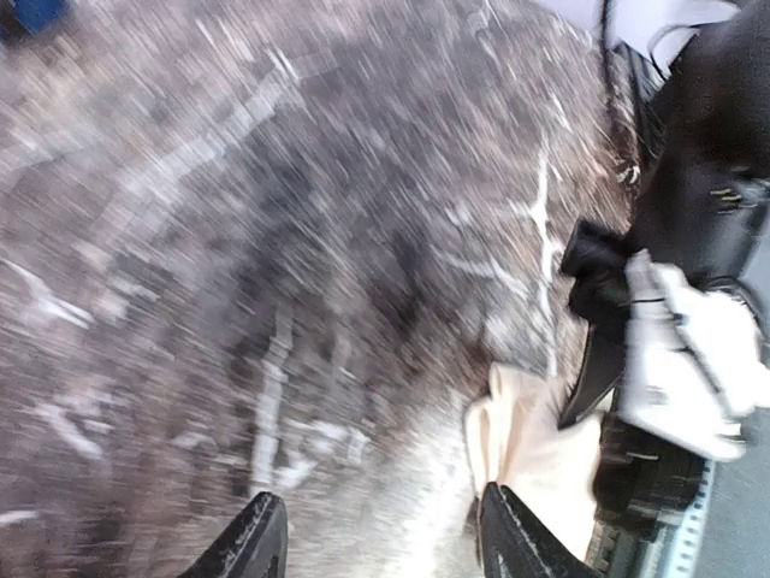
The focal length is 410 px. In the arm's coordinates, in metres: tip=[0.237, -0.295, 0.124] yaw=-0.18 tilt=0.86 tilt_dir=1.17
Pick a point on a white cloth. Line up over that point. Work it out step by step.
White cloth: at (517, 448)
Going straight down, the gripper lands at: (328, 485)
Gap right in the picture ≈ 0.104 m
Gap up in the picture ≈ 0.015 m
Picture right, in the arm's axes = (cos(yaw), sin(yaw)) = (cos(-0.18), sin(-0.18)) = (0.984, -0.179)
Picture up, in the arm's axes = (-sin(yaw), cos(yaw)) = (0.179, 0.984)
Move = gap right × picture right + gap up × picture up = 0.104 × (0.984, -0.179) + 0.015 × (0.179, 0.984) = (0.105, -0.004) m
Target = tip + move = (0.237, -0.295) + (0.105, -0.004) = (0.342, -0.299) m
Distance to move = √(0.105² + (-0.004)²) = 0.105 m
Lined up before moving (within 0.02 m)? 0.105 ≥ 0.02, so no
